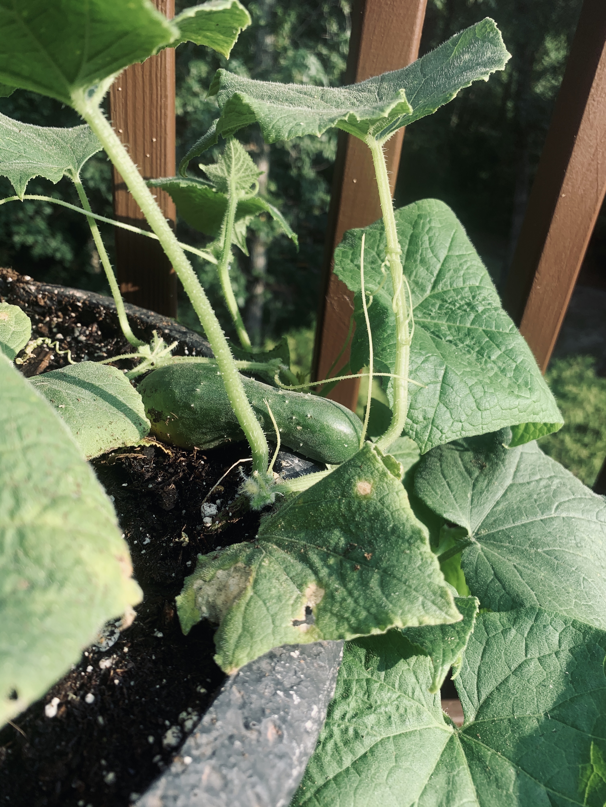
how far is it the large fuzzy leaf at column 361, row 97 to the green vine stem at column 182, row 274
Use inches. Reply in plain English. I'd say 5 inches.
Length of the green vine stem at column 182, row 274? Use inches. Reply in plain English. About 7 inches.
Estimate depth: the green vine stem at column 182, row 274. Use inches. Reply in plain English. 12 inches.
please estimate depth for the large fuzzy leaf at column 361, row 97
Use inches. Reply in plain English. Somewhere near 13 inches.
Longest visible extent of the large fuzzy leaf at column 361, row 97? Use inches. Reply in plain English. around 6 inches
